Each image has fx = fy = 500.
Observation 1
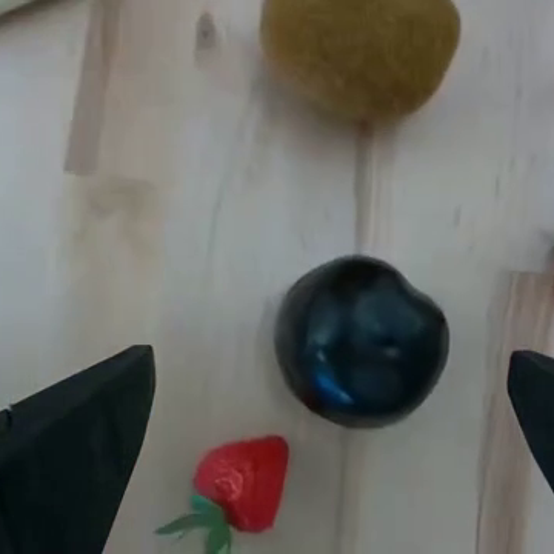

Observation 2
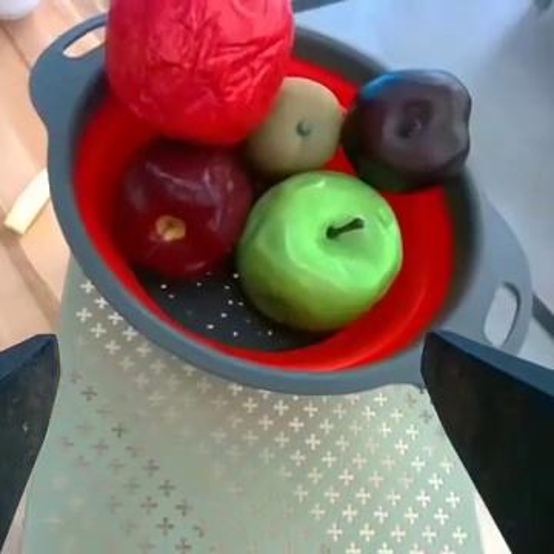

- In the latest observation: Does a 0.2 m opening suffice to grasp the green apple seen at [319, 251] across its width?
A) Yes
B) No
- A
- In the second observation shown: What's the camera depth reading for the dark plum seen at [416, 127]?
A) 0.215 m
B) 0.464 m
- A
